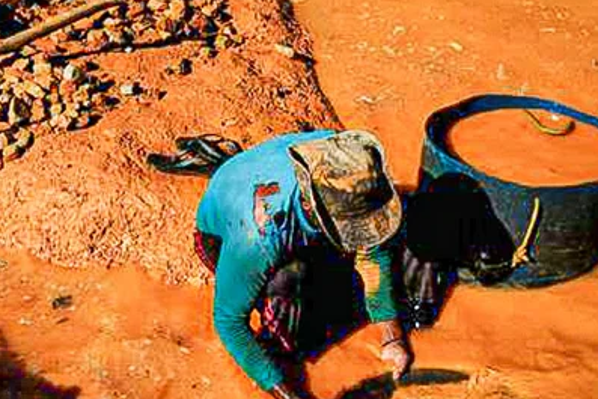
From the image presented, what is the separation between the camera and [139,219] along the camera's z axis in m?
3.76

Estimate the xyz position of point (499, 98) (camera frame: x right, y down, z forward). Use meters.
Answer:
(0.99, -0.51, 3.85)

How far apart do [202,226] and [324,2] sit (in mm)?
2898

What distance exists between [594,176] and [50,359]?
2.55 metres

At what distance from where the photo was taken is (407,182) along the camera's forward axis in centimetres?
423

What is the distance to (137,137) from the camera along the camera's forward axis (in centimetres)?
398

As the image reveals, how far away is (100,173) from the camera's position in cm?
378

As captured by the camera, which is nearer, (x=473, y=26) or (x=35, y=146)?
(x=35, y=146)

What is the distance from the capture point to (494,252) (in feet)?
11.5

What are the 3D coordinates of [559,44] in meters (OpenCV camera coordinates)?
(1.74, -1.06, 5.21)

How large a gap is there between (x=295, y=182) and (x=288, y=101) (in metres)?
1.89

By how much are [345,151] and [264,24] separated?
8.23 feet

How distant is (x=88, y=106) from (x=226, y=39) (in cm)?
116

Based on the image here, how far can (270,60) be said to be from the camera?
473cm

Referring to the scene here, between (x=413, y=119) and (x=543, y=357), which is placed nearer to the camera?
(x=543, y=357)

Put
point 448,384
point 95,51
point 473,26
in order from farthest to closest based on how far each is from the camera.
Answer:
point 473,26 > point 95,51 > point 448,384

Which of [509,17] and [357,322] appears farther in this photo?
[509,17]

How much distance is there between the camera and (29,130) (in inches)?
153

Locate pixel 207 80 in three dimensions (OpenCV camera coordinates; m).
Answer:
(-0.55, -0.72, 4.39)

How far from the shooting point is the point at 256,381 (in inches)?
117

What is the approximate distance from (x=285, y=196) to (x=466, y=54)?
9.20 feet

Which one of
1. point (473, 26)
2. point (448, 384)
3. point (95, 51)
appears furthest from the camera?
point (473, 26)

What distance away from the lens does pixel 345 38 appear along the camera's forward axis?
5230mm
